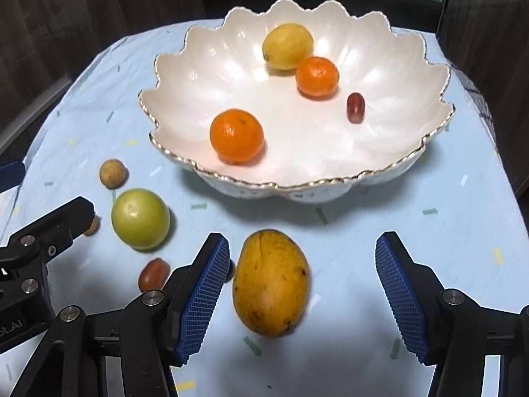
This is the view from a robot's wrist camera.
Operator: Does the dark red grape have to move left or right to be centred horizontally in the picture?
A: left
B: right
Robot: A
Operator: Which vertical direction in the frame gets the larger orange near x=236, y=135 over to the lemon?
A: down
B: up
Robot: B
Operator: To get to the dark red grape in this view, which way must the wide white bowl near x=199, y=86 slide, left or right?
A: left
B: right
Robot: B
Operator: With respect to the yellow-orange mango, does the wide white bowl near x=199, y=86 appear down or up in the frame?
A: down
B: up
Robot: B
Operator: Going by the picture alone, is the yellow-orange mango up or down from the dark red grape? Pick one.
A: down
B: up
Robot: A
